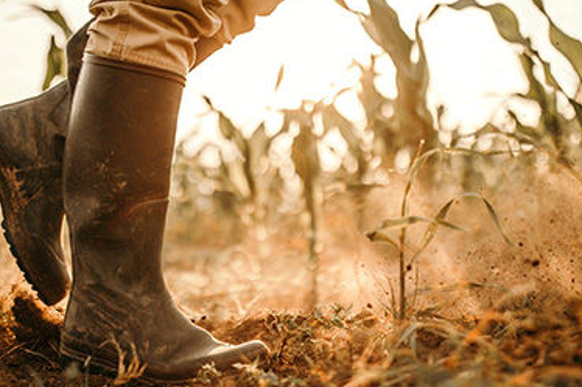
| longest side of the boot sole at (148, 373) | 270 mm. |
